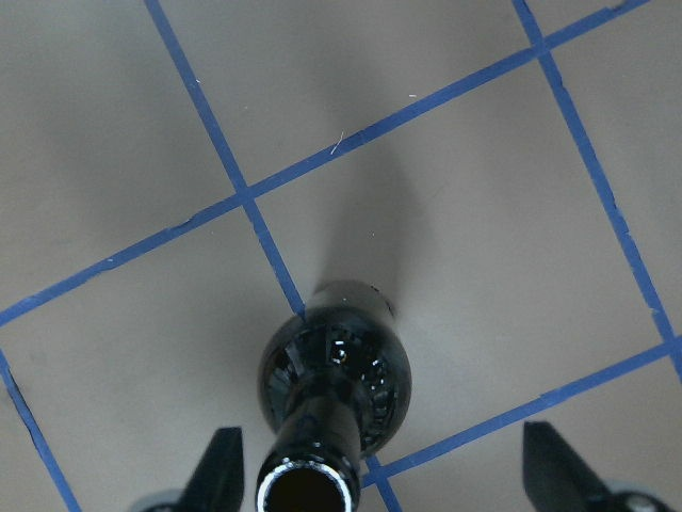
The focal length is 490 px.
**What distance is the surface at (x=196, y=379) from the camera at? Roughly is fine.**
39 centimetres

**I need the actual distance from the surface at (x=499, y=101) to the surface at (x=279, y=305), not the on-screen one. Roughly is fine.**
22 centimetres

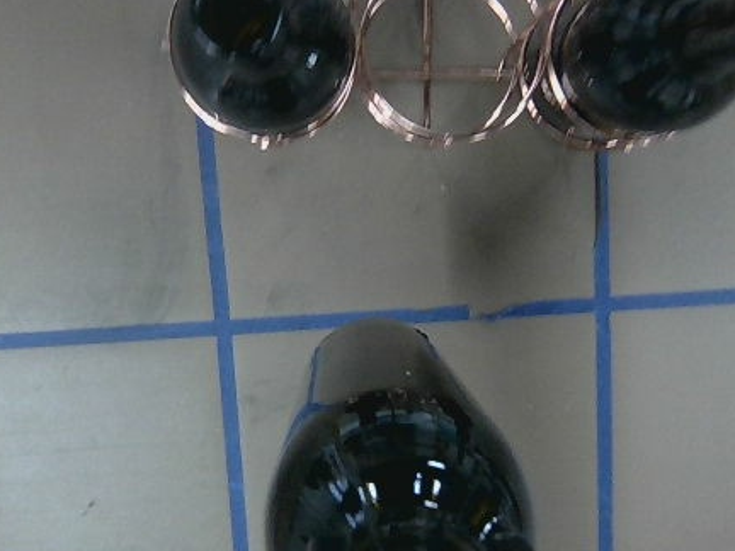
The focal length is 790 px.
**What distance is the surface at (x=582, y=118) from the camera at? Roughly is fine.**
37 centimetres

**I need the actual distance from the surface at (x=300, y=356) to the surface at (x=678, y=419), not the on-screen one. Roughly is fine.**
25 centimetres

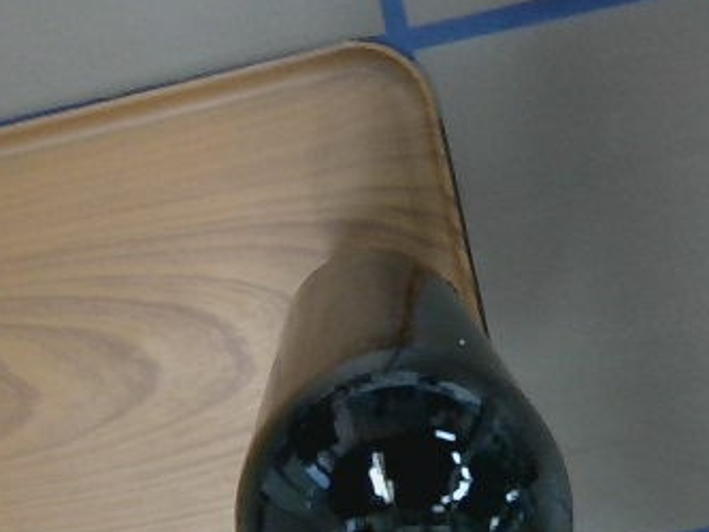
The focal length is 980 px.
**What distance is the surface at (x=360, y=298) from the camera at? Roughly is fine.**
27 centimetres

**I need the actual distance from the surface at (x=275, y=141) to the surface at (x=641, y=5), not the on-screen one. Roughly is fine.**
17 centimetres

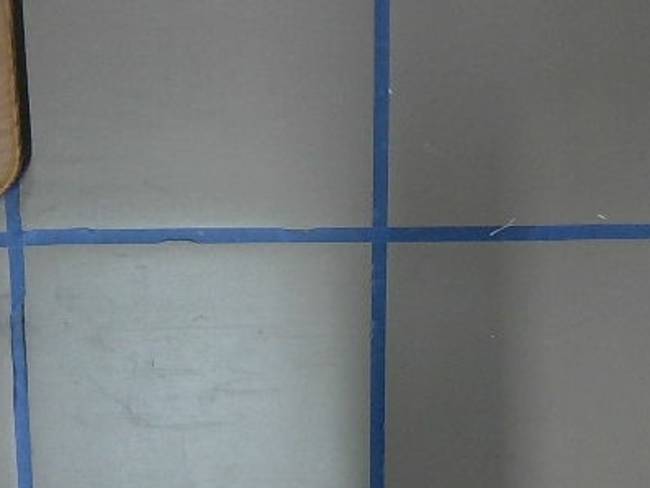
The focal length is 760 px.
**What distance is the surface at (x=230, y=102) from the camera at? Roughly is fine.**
50 centimetres

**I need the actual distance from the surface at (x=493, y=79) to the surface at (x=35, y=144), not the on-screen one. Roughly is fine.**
30 centimetres

